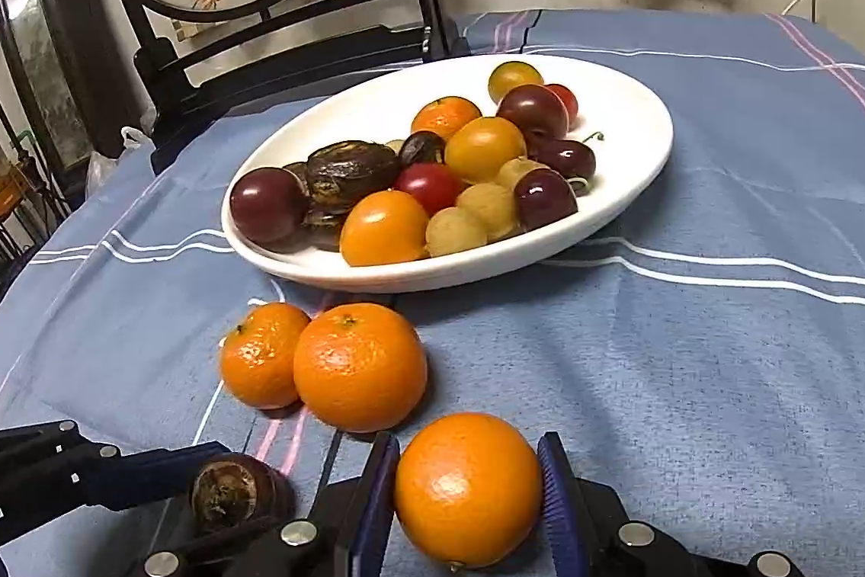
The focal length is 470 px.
### If columns are counted from the image's right edge, is the biggest orange seen at (468, 480)'s column number minus the smaller orange seen at (257, 353)'s positive or negative?
Negative

### If an object sitting exactly at the photo's centre swapped places with the blue cloth seen at (794, 356), which way would the blue cloth seen at (794, 356) move, right or left?
Left

### Is the left half of the image free of the smaller orange seen at (257, 353)?
No

